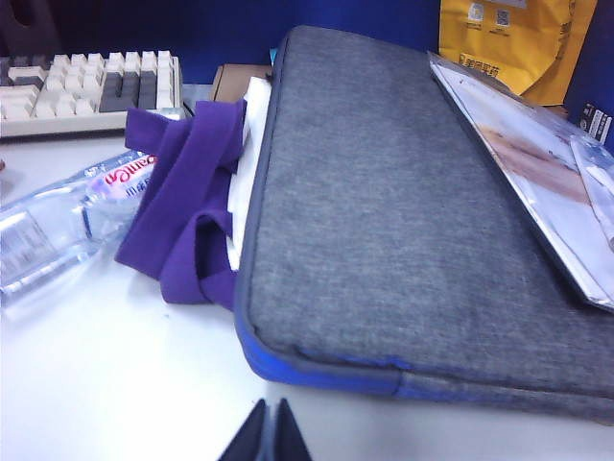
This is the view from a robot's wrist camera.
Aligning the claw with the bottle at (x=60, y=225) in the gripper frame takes 7in to the left and 3in down.
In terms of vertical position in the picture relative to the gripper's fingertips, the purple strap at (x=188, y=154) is further up.
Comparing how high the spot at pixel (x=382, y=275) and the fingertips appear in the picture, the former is higher.
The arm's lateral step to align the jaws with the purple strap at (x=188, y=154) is 3in to the left.
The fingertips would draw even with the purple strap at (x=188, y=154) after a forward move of 9in.
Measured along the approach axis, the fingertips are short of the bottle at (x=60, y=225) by 8in.
